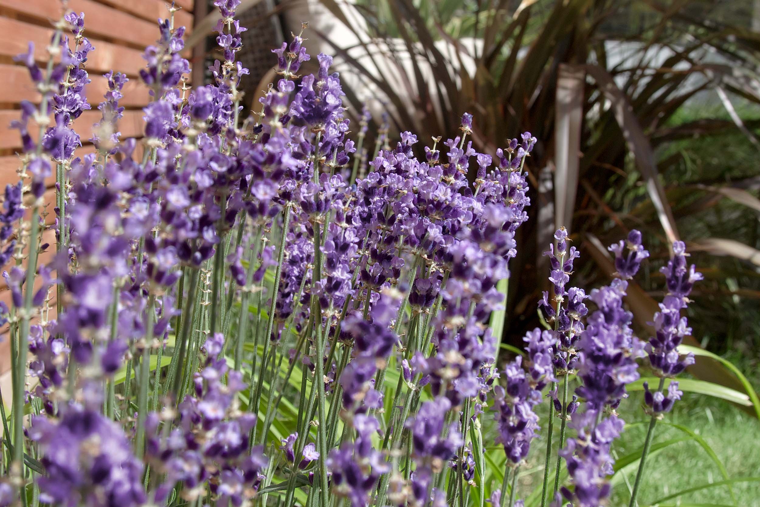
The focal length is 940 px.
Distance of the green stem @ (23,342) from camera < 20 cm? nope
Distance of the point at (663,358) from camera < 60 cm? yep
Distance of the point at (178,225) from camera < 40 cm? yep
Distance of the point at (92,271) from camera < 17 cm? nope
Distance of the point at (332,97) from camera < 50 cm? yep
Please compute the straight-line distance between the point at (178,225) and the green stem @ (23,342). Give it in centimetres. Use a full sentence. The segment joining the point at (178,225) and the green stem @ (23,342) has a length of 6.1 cm.
